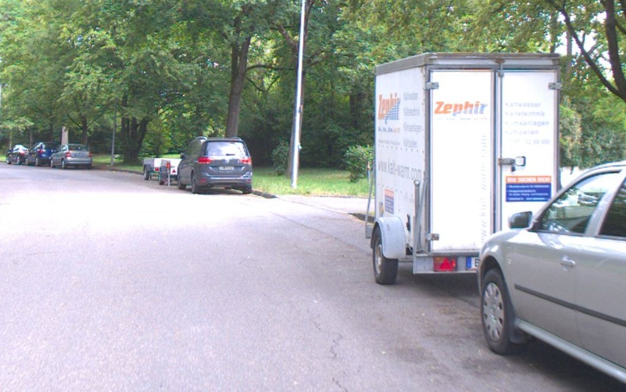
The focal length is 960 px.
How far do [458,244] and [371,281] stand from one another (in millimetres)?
1385

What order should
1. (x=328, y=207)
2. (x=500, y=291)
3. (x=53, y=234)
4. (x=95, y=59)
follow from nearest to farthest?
1. (x=500, y=291)
2. (x=53, y=234)
3. (x=328, y=207)
4. (x=95, y=59)

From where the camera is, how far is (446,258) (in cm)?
969

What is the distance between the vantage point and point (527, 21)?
53.3ft

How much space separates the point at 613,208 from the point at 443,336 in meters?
2.44

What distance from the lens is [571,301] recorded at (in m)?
5.96

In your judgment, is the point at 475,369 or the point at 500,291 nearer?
the point at 475,369

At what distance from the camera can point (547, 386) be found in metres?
6.35

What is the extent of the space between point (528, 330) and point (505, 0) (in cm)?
1285

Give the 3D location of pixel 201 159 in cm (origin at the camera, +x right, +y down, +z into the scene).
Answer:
(-327, -102, 2805)

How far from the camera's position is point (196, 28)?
39.0 m

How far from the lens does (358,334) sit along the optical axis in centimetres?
791

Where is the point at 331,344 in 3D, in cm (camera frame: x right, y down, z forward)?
(14, 110, 757)

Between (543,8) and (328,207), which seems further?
(328,207)

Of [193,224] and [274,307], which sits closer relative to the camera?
[274,307]

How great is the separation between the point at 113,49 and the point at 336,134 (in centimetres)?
1348

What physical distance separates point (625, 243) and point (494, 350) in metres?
2.09

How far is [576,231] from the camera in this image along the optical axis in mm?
6742

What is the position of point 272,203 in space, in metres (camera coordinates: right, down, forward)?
(-0.95, 0.17, 22.62)

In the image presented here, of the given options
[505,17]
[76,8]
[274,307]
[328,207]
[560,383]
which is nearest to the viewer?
[560,383]

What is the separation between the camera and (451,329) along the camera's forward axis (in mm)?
8258

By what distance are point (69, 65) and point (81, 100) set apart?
763 cm

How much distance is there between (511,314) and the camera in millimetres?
7119
